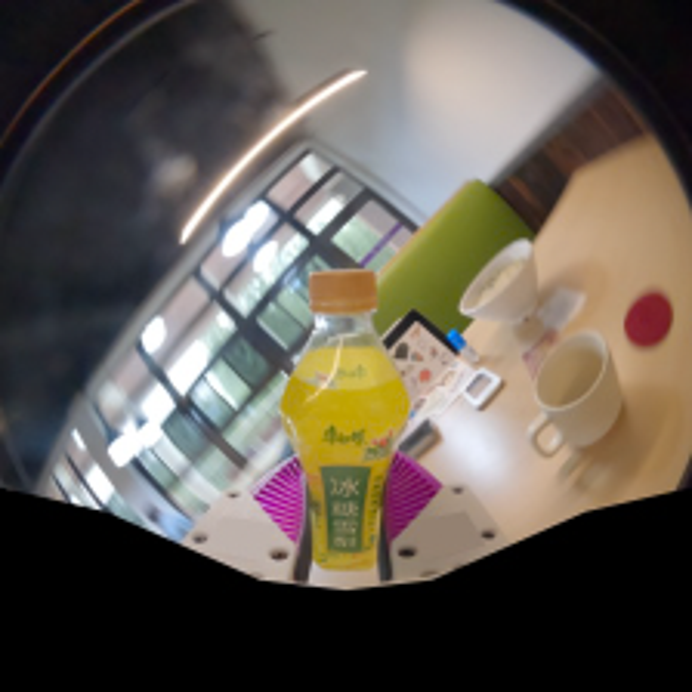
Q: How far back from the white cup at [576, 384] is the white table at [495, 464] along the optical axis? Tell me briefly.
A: Approximately 0.06 m.
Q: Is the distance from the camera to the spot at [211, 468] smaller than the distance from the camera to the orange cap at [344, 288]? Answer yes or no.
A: No.
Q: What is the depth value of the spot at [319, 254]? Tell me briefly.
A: Somewhere near 3.10 m.
